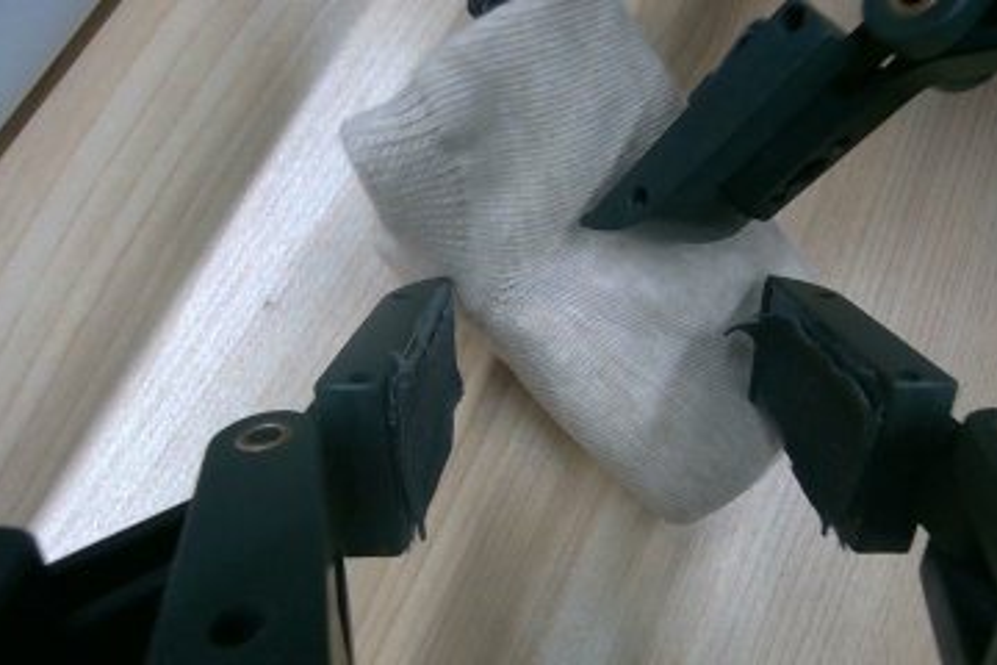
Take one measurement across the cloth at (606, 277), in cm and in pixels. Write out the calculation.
Real size ≈ 7.8 cm
Endpoints: (445, 46), (750, 485)
Size in pixels = √((750 - 445)² + (485 - 46)²) = 535 px
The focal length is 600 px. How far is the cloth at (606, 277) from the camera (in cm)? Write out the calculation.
Depth = focal length × real size / size in pixels = 600 × 7.8 / 535 = 8.7 cm
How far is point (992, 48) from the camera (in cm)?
6.9
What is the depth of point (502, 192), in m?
0.08
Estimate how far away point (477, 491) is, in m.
0.12
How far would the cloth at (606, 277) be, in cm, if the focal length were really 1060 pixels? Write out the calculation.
Depth = focal length × real size / size in pixels = 1060 × 7.8 / 535 = 15.5 cm
